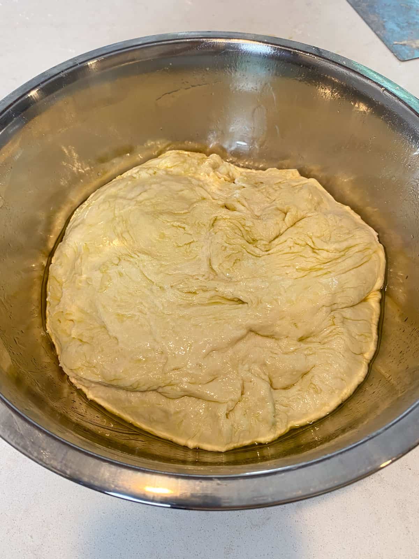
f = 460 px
Estimate the distance that separates the bread dough at pixel [214, 299] and pixel [101, 362]. Tell me briefly.
About 3.4 inches, straight-line.
How far does pixel [18, 150] sit from pixel [339, 101]? Tell me briefly.
It comes to 9.2 inches.
In this picture, how far from the camera is the bread dough at pixel [214, 299]? Tell me briefly.
Looks like 12.7 inches.
Please tell me the depth of pixel [339, 101] as seen from the camera. Tell me briefly.
13.5 inches from the camera.
